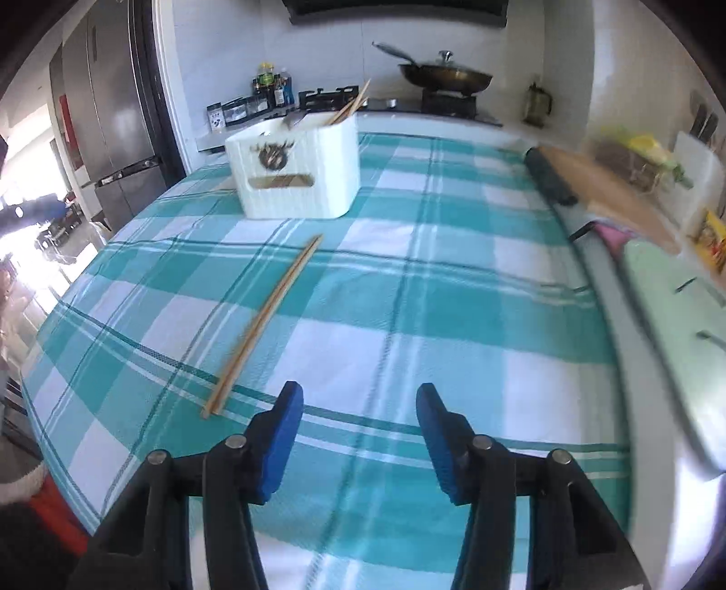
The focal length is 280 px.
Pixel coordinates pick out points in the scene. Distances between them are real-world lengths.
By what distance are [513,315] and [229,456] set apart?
0.244 metres

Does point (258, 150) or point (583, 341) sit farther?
point (258, 150)

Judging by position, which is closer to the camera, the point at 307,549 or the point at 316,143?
the point at 307,549

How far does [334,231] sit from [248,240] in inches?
4.38

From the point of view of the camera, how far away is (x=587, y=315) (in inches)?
8.39

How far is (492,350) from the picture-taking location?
207 millimetres

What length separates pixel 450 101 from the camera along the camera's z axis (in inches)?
26.01

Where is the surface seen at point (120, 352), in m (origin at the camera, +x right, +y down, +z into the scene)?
(-0.264, 0.043, 0.224)

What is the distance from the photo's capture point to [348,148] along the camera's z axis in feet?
1.016

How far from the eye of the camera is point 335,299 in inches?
10.04

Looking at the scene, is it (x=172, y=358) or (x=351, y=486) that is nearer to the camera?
(x=351, y=486)

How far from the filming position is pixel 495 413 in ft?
0.569

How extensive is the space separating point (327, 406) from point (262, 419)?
0.106 metres

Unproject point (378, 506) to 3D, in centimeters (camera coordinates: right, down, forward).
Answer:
(1.2, 11.7, 14.0)

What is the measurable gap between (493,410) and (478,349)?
53mm

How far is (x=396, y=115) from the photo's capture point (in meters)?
0.604

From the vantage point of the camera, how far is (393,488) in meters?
0.148
